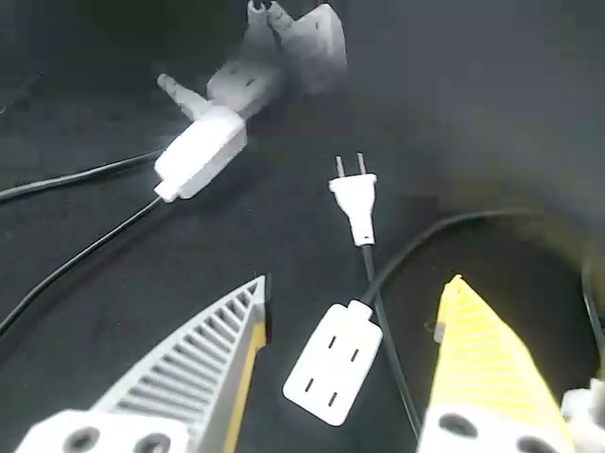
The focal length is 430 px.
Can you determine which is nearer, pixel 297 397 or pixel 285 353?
pixel 297 397

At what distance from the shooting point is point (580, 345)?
226 mm

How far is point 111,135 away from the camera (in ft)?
0.809

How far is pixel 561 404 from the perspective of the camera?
21.5 cm

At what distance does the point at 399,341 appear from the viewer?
0.219 metres

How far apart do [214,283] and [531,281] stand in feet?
0.563

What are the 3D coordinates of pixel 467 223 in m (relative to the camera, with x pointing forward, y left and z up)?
(0.245, -0.100, -0.001)

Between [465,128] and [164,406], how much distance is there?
246 mm

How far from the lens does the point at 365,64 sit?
27.9 cm

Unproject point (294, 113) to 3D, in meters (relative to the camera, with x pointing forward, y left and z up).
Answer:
(0.261, -0.002, 0.065)

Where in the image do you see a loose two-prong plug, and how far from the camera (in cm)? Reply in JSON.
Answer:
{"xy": [355, 198], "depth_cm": 23.6}

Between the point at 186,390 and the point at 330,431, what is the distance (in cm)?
13.9

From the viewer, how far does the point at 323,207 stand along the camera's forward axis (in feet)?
0.792

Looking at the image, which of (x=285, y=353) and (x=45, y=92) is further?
(x=45, y=92)

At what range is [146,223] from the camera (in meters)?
0.230

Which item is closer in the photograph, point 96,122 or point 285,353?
point 285,353

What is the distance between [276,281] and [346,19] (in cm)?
18.6

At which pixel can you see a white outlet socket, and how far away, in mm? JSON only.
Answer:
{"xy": [334, 373], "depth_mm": 193}

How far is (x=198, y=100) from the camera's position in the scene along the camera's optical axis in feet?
0.765
